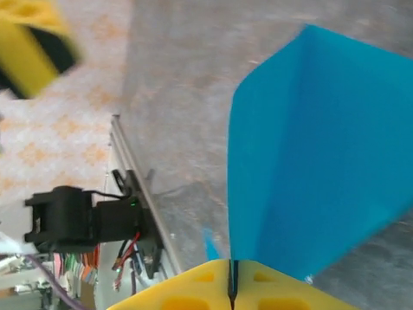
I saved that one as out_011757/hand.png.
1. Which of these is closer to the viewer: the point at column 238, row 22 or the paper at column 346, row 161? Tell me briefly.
Should be the paper at column 346, row 161.
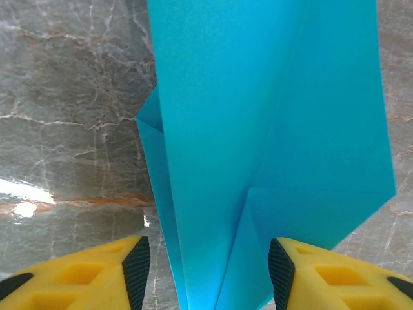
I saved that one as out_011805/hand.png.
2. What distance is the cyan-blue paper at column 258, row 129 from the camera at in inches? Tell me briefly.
Its depth is about 4.0 inches.
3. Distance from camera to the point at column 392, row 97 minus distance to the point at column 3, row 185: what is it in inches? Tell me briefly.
Around 1.8 inches, I think.
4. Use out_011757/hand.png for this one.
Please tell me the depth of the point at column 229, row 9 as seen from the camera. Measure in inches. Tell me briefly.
Around 11.4 inches.
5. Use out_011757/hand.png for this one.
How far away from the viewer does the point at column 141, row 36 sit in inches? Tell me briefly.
The camera is 22.0 inches from the point at column 141, row 36.
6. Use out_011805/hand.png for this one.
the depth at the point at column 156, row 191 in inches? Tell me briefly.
Close to 3.9 inches.
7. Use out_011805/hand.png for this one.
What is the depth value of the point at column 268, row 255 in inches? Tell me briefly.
The camera is 4.1 inches from the point at column 268, row 255.
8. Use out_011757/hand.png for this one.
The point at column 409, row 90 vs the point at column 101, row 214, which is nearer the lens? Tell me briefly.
It looks like the point at column 409, row 90 is nearer.
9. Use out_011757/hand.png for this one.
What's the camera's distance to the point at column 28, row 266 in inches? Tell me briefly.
The depth is 51.3 inches.
